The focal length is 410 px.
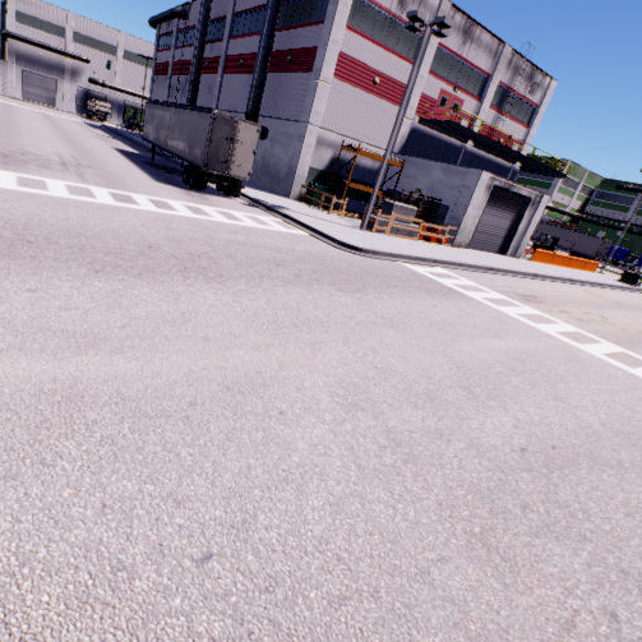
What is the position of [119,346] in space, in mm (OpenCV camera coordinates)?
(-2733, 346, 5335)

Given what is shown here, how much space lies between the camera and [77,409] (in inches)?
159

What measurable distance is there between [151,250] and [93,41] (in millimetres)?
82535

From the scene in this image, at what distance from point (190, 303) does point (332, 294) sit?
4.15 m

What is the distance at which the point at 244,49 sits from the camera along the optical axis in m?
33.6

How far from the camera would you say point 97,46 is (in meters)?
68.5

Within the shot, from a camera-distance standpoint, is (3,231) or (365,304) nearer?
(3,231)

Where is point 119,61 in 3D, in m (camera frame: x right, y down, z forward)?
(-36.36, -46.57, 70.92)

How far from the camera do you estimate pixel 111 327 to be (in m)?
5.74

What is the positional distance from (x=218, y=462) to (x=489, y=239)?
30.4 metres

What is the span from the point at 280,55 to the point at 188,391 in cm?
3167

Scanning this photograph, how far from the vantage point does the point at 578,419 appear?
761 cm

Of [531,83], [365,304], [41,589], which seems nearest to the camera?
[41,589]

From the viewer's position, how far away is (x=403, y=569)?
3.51 meters

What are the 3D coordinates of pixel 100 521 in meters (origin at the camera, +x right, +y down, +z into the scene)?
(-1.70, 1.54, 3.02)

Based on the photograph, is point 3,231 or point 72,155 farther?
point 72,155

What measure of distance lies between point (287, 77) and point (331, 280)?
2329 cm

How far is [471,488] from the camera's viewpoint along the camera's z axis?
190 inches

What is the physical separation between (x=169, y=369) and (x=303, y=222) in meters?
15.0

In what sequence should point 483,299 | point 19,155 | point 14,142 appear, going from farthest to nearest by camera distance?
point 14,142
point 19,155
point 483,299

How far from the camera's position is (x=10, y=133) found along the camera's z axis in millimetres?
22585

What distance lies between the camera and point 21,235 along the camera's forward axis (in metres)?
8.06
